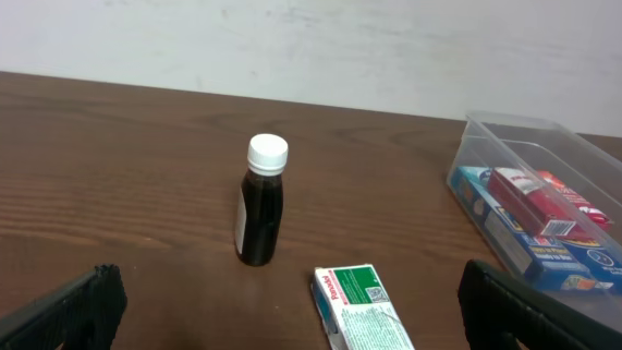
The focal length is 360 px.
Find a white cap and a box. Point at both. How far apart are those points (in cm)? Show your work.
White cap: pixel (267, 154), depth: about 25.9 cm
Box: pixel (362, 323), depth: about 24.2 cm
Offset in the image plane: about 13.3 cm
Depth offset = 25.9 - 24.2 = 1.7 cm
Straight-line distance = sqrt(offset in the image plane^2 + depth offset^2) = sqrt(13.3^2 + 1.7^2) = 13.4 cm
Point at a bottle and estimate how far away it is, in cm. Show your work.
Location: (260, 204)
Edge pixels: (240, 197), (282, 202)
Size in the image = sqrt((282 - 240)^2 + (202 - 197)^2) = 42 px
Real size: about 3.4 cm
Distance = focal length * real size / size in the image = 360 * 3.4 / 42 = 29.1 cm
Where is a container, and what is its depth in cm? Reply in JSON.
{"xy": [575, 269], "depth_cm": 31.5}
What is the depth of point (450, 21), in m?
0.57
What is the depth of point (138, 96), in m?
0.56
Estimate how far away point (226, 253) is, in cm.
31.9
